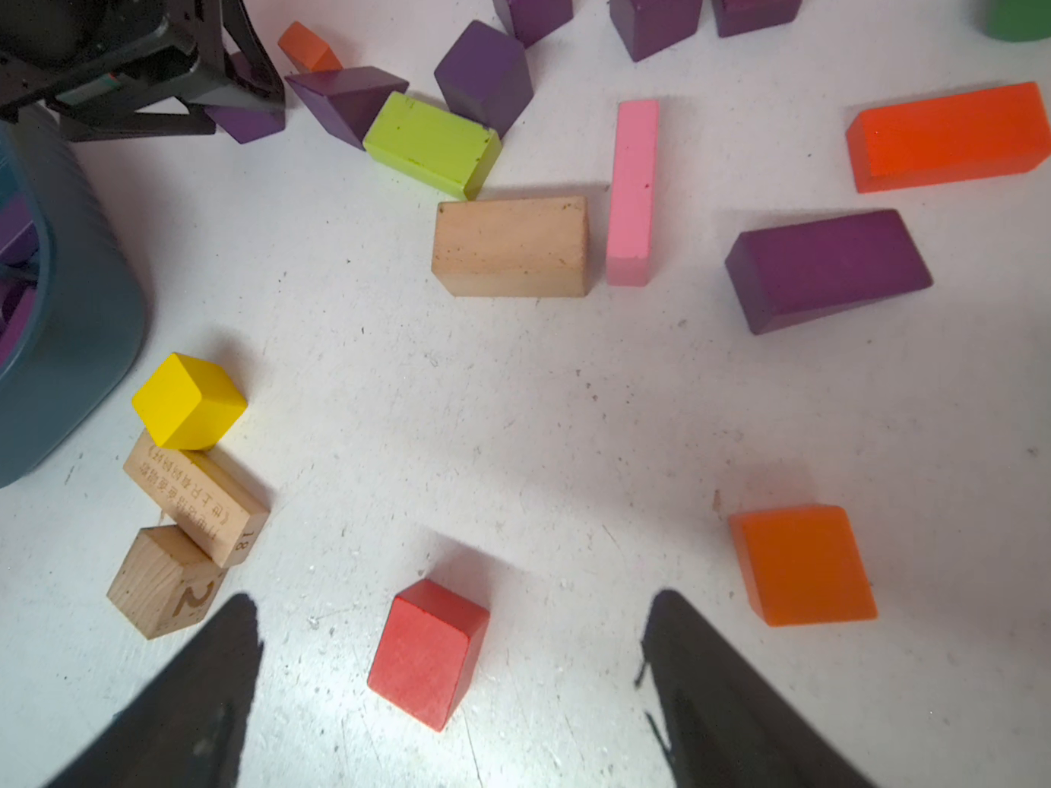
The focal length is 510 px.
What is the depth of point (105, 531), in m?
0.264
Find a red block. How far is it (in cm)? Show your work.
Position in the image: (430, 654)
Opposite edges: (381, 638), (473, 668)
Apparent size = sqrt((473 - 381)^2 + (668 - 638)^2) = 97 px
Physical size: about 3.3 cm
Depth = focal length * physical size / apparent size = 510 * 3.3 / 97 = 17.4 cm
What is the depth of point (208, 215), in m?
0.293
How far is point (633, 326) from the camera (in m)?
0.209
